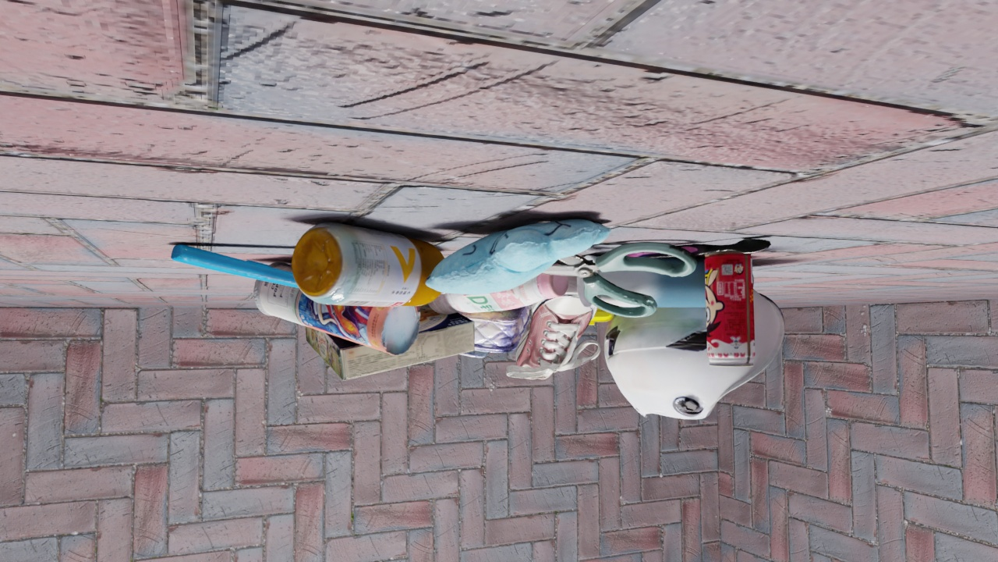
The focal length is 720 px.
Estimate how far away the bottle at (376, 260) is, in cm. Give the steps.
Edges: (296, 244), (442, 258)
True span parallel to the image plane ≈ 13.4 cm
Span in the image = √((442 − 296)² + (258 − 244)²) = 147 px
Depth = focal length × true span / span in the image = 720 × 13.4 / 147 = 65.6 cm
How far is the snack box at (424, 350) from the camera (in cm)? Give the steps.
Edges: (319, 355), (474, 328)
True span parallel to the image plane ≈ 21.3 cm
Span in the image = √((474 − 319)² + (355 − 328)²) = 157 px
Depth = focal length × true span / span in the image = 720 × 21.3 / 157 = 97.7 cm
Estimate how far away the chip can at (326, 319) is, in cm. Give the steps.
Edges: (256, 305), (417, 332)
True span parallel to the image plane ≈ 19.9 cm
Span in the image = √((417 − 256)² + (332 − 305)²) = 163 px
Depth = focal length × true span / span in the image = 720 × 19.9 / 163 = 87.9 cm
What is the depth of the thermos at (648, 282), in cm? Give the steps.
Edges: (580, 298), (704, 279)
True span parallel to the image plane ≈ 15.5 cm
Span in the image = √((704 − 580)² + (298 − 279)²) = 125 px
Depth = focal length × true span / span in the image = 720 × 15.5 / 125 = 89.3 cm
